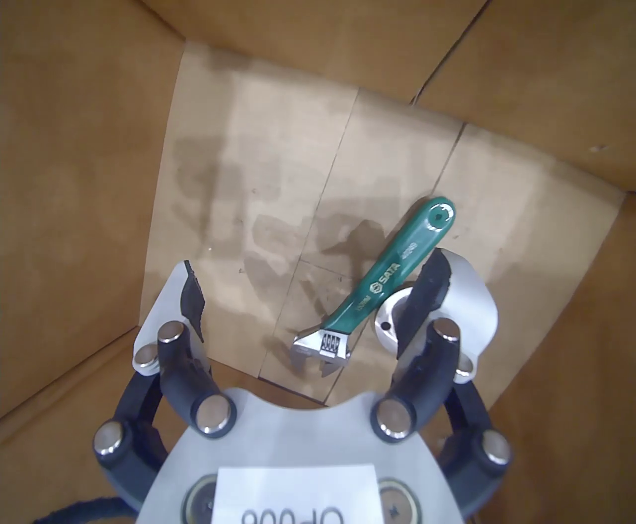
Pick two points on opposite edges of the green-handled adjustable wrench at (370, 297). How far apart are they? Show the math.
Real size ≈ 13.3 cm
Opposite edges: (314, 356), (454, 211)
Size in the image = sqrt((454 - 314)^2 + (356 - 211)^2) = 202 px
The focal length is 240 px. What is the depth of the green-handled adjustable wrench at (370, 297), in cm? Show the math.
Distance from the camera = focal length * real size / size in the image = 240 * 13.3 / 202 = 15.8 cm
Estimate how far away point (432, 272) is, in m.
0.10
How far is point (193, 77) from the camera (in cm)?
14.2
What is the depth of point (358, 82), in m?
0.12
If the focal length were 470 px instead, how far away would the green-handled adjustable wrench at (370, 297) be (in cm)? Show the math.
Distance from the camera = focal length * real size / size in the image = 470 * 13.3 / 202 = 30.9 cm
